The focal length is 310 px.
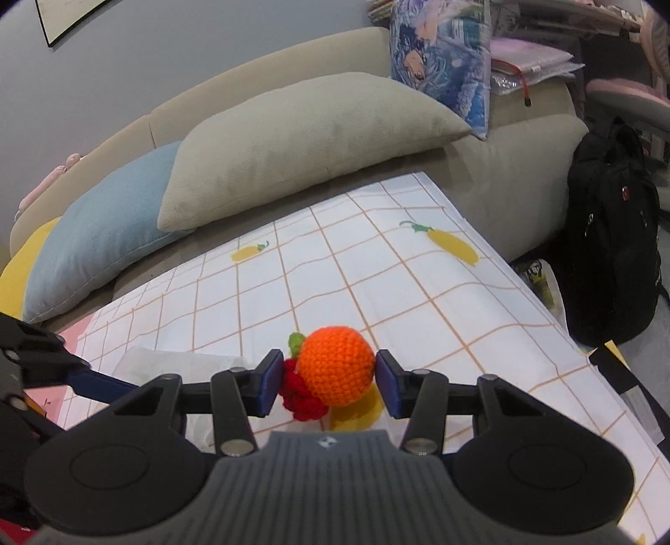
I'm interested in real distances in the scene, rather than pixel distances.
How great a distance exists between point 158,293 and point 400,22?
2.228ft

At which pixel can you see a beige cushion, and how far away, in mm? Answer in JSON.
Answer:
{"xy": [310, 138], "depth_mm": 358}

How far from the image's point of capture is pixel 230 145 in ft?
1.245

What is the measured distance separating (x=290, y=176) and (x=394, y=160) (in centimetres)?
15.0

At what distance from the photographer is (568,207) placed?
1.537 ft

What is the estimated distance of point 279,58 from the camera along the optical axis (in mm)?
863

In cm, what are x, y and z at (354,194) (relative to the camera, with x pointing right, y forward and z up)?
(2.8, 37.1, 10.6)

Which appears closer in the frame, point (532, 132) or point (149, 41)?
point (532, 132)

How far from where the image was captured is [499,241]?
500 millimetres

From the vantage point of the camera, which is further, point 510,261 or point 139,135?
point 139,135

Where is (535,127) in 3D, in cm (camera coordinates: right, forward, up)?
(38.2, 44.0, 28.9)

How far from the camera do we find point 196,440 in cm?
17.0

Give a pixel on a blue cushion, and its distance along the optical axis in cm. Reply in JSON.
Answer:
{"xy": [96, 235], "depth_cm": 38.5}

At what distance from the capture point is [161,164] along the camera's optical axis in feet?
1.628

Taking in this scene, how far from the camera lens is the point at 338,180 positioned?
411 mm

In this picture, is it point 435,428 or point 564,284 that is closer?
point 435,428

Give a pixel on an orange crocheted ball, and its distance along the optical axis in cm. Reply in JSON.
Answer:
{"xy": [337, 366], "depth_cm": 12.5}

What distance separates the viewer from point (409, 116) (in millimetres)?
361

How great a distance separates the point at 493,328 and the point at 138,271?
1.583ft

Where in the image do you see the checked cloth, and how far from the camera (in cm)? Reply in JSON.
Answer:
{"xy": [402, 285], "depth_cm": 23.1}

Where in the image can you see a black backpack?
(612, 235)

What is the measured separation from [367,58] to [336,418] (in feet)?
3.663
